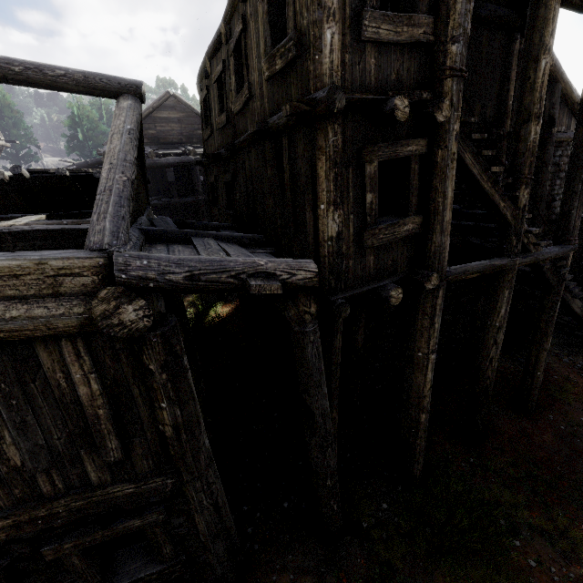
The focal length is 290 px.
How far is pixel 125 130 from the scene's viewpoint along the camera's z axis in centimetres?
519

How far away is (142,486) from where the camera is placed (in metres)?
3.86

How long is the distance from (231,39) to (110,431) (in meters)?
8.08

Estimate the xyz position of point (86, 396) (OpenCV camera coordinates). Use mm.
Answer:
(-2306, 1186, 3287)

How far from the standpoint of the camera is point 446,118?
4.55 meters

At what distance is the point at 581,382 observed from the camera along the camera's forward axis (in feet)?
33.2

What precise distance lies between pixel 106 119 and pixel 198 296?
1557 inches

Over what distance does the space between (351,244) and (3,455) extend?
5.09 meters

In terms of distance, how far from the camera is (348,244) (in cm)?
470

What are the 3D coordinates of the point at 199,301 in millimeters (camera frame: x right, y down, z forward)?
(-4191, 438, 13344)

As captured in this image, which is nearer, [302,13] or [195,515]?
[302,13]

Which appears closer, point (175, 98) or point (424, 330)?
point (424, 330)

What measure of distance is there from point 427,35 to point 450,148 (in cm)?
163

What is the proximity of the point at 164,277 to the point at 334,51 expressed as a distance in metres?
3.60

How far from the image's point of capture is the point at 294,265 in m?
3.89

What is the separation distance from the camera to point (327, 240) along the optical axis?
4.48 meters

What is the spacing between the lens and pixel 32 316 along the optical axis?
287 cm

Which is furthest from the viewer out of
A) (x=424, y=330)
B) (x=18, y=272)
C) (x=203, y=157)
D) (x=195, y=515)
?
(x=203, y=157)

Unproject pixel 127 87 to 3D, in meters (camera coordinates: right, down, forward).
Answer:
(-3.41, -4.24, 6.07)

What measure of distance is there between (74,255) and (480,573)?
804cm

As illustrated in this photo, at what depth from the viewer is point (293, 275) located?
3863 millimetres

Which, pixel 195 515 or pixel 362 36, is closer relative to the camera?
pixel 362 36

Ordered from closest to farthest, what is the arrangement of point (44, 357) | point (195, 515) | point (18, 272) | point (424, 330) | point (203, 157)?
point (18, 272)
point (44, 357)
point (195, 515)
point (424, 330)
point (203, 157)
